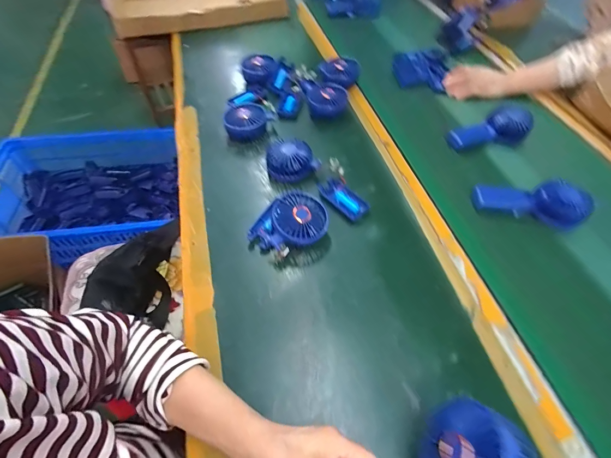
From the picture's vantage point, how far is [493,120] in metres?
0.678

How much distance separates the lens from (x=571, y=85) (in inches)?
30.05

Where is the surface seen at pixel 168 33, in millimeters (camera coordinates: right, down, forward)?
(-425, -607, 989)

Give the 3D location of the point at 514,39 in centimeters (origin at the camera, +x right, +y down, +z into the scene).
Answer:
(72.6, -65.9, 110.9)

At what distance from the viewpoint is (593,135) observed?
0.734 metres

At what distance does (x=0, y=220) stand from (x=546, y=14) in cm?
196.2

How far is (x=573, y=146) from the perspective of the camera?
0.790 m

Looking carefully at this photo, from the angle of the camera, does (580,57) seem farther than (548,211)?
Yes

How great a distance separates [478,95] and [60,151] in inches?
57.10

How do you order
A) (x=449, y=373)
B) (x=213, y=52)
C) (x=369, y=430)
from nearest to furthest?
(x=369, y=430) < (x=449, y=373) < (x=213, y=52)

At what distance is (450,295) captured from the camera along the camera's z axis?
0.462 metres

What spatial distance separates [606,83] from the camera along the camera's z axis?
0.826 meters

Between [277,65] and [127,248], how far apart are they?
553mm

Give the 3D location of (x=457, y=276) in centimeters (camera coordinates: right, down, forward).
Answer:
(22.9, 7.1, 48.1)

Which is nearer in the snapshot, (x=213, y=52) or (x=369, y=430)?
(x=369, y=430)

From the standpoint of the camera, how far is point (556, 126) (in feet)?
2.592

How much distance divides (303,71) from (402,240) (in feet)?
1.646

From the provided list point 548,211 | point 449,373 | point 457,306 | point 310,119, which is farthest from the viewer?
point 310,119

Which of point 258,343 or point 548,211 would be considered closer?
point 258,343

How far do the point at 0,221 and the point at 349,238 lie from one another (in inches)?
49.42

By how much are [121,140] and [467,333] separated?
1329 millimetres

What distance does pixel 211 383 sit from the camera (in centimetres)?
31.6

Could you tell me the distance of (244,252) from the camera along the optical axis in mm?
524
